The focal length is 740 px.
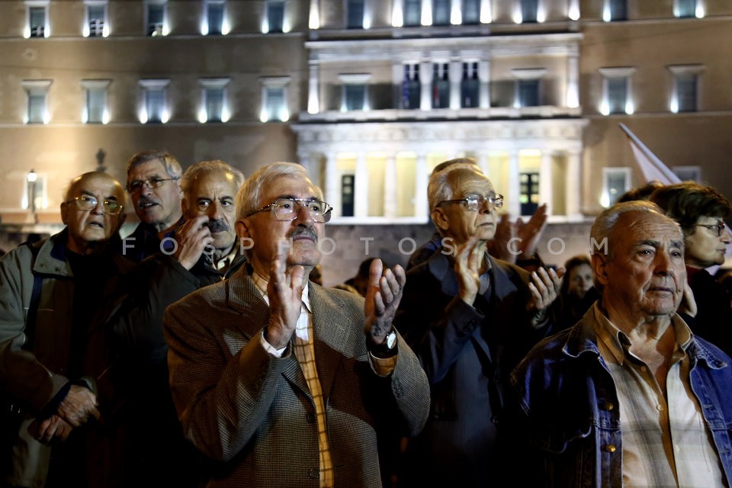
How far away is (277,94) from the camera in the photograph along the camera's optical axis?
1304 inches

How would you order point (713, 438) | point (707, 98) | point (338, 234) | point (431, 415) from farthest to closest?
point (707, 98), point (338, 234), point (431, 415), point (713, 438)

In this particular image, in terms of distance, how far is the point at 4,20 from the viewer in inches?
1329

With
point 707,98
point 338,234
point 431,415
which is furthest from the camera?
point 707,98

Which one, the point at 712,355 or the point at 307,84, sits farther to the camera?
the point at 307,84

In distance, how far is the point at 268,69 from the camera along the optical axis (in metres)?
33.0

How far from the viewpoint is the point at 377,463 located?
2.91m

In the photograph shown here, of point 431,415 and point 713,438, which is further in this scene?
point 431,415

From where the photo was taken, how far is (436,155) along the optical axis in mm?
32875

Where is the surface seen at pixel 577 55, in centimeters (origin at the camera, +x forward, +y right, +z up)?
(3173, 903, 805)

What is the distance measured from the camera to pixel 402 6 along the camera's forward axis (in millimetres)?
33125

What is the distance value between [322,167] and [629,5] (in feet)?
48.6

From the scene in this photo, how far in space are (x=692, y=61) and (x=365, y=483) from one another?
3209cm

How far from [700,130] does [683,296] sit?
97.2 ft

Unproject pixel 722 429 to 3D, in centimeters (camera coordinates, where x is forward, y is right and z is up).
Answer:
(289, 139, -72)

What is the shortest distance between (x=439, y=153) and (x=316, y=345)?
30.3 m

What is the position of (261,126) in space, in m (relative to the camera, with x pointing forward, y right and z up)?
(32.62, -4.57, 5.17)

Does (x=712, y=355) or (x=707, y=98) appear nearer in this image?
(x=712, y=355)

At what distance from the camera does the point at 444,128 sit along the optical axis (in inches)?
1240

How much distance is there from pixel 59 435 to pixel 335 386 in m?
1.55

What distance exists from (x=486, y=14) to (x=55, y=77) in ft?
64.0

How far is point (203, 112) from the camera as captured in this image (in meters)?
33.1

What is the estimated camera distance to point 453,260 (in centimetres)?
410
